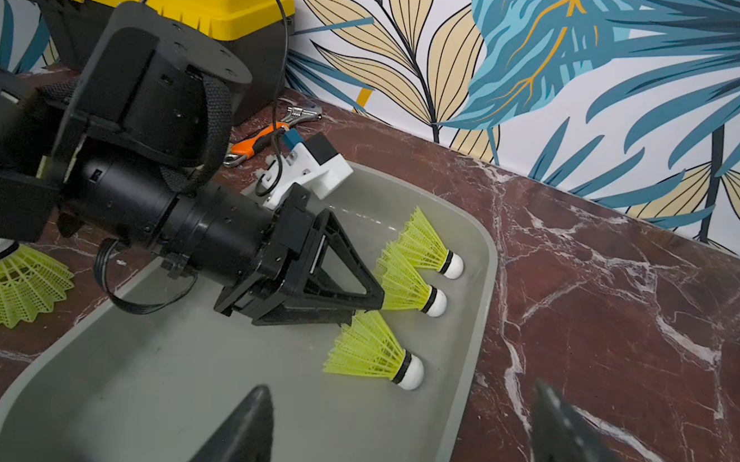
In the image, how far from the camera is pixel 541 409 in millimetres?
92

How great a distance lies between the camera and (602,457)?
0.230 feet

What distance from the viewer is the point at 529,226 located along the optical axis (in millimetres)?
499

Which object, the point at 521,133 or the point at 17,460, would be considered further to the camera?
the point at 521,133

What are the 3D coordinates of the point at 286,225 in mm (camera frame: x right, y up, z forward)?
(-51, 4, 243)

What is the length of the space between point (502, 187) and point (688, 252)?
267 millimetres

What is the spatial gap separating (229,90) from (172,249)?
9.7cm

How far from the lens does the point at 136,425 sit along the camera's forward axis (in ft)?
0.991

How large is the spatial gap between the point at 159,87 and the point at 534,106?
517mm

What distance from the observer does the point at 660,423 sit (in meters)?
0.338

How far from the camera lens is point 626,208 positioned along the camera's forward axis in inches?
22.45

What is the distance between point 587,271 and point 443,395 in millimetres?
262

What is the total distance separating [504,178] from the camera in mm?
570

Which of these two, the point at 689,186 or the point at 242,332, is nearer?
the point at 242,332

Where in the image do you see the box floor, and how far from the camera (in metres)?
(309,417), 0.315 metres

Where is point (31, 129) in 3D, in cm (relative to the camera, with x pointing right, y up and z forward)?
(-17.6, 5.0, 20.8)

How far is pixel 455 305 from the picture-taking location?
393mm

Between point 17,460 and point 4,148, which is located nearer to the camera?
point 4,148
